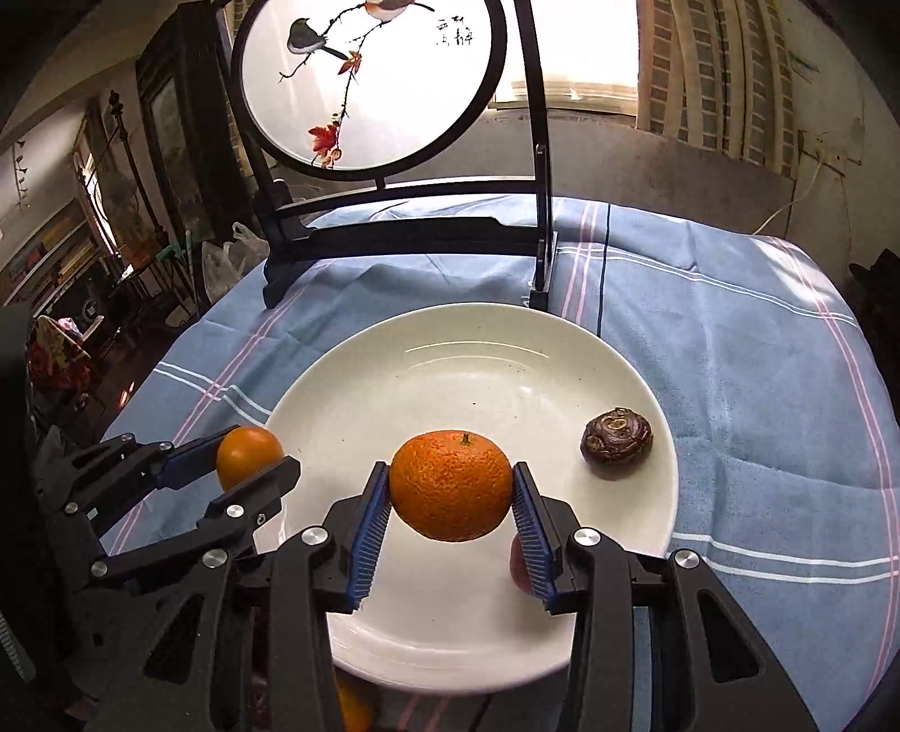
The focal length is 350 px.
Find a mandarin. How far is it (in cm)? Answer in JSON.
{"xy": [450, 486], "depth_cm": 10.4}
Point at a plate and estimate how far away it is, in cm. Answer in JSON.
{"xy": [636, 541], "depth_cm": 14.3}
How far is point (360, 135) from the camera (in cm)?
27.9
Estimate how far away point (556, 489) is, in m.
0.187
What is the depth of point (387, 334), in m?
0.269
